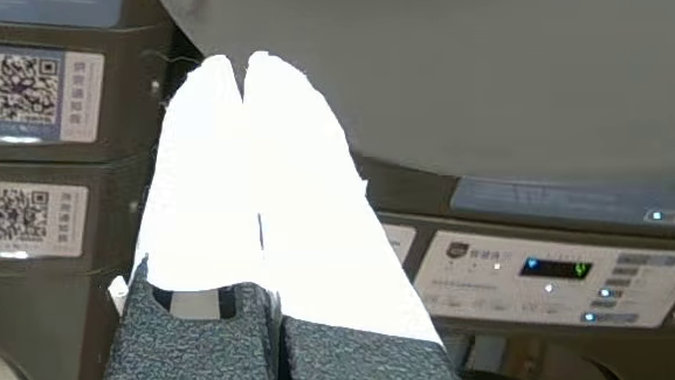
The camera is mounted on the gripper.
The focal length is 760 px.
[request] Work out whether point (116, 146) or point (560, 211) is the more distant one.
[reply] point (560, 211)
[request] How far off is the QR sticker located at (34, 94) from whoever took this picture?
[reply] 566 mm
[request] what is distance of point (103, 182) to the camera
[reply] 647 mm
[request] Is the distance from the camera to point (577, 278) greater than the distance to point (47, 135)? Yes or no?
[reply] yes
[request] Say which is more distant from the camera: point (97, 190) or point (625, 290).
[reply] point (625, 290)
[request] Work out how far point (577, 278) is from the QR sticker located at (34, 94).
[reply] 535 mm
